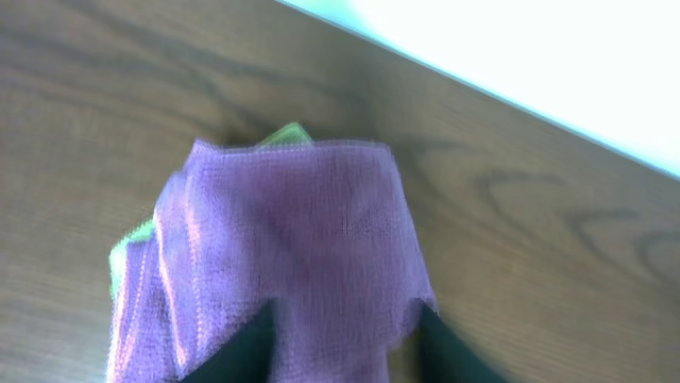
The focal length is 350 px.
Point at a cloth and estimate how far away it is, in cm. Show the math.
Position in the image: (284, 229)
Opposite edges: (126, 261), (423, 262)
Apparent size = sqrt((423 - 126)^2 + (262 - 261)^2) = 297 px
Real size ≈ 17.2 cm
Distance from the camera = focal length * real size / apparent size = 350 * 17.2 / 297 = 20.3 cm
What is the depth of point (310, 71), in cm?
31.1
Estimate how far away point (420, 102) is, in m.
0.336
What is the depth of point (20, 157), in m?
0.235
